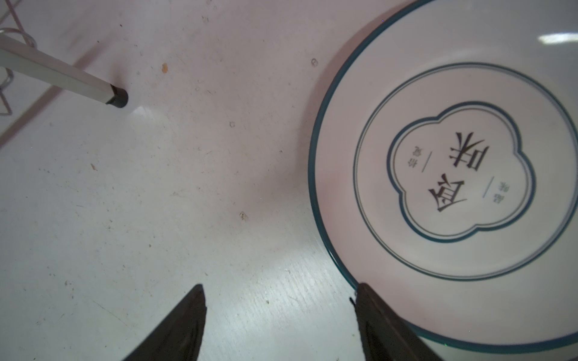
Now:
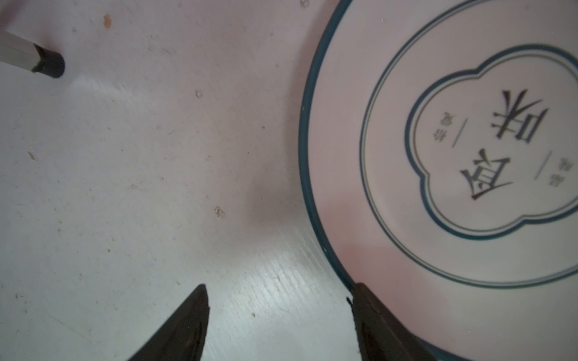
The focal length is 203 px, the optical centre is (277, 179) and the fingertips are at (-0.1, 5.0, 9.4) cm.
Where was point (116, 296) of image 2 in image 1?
[153, 284]
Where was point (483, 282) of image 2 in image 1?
[450, 276]
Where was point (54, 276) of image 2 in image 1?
[101, 267]
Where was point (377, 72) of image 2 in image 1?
[366, 116]
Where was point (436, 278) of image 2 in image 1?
[414, 272]
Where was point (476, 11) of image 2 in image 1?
[437, 77]
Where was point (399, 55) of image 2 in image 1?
[381, 104]
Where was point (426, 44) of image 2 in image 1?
[401, 98]
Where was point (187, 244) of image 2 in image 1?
[216, 241]
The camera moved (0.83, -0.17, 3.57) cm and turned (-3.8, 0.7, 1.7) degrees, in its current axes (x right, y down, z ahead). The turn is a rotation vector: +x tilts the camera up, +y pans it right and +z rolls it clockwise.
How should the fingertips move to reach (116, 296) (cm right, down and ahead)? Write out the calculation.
Match in image 1: (153, 284)
Lens distortion: small
Without the rotation = (153, 284) rotated by (3.8, -0.7, -1.7) degrees = (156, 272)
Disparity in x = 156 - 116 = 40 px
Pixels from centre = 156 - 277 = -121 px
Depth = (focal length * move right - pixels from centre * move ahead) / disparity = (203 * 0.83 - (-121) * 3.57) / 40 = (168.49 - (-431.97)) / 40 = 600.46 / 40 = 15.0 cm
Right of the camera ≈ -11.9 cm
Down from the camera ≈ 8.1 cm
Offset = (right, down, depth) - fingertips = (-11.9, 8.1, 15.0) - (-0.1, 5.0, 9.4) = (-11.8, 3.1, 5.6) cm
Between the fingers? no
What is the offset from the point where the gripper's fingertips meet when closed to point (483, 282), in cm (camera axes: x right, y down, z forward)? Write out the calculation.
Match in image 1: (450, 276)
Lens distortion: small
Without the rotation = (450, 276) rotated by (3.8, -0.7, -1.7) degrees = (444, 254)
Disparity in x = 444 - 483 = -39 px
Pixels from centre = 444 - 277 = 167 px
Depth = (focal length * move right - pixels from centre * move ahead) / disparity = (203 * 0.83 - 167 * 3.57) / (-39) = (168.49 - 596.19) / (-39) = -427.7 / (-39) = 11.0 cm
Right of the camera ≈ 11.2 cm
Down from the camera ≈ 5.2 cm
Offset = (right, down, depth) - fingertips = (11.2, 5.2, 11.0) - (-0.1, 5.0, 9.4) = (11.3, 0.2, 1.6) cm
Between the fingers? no
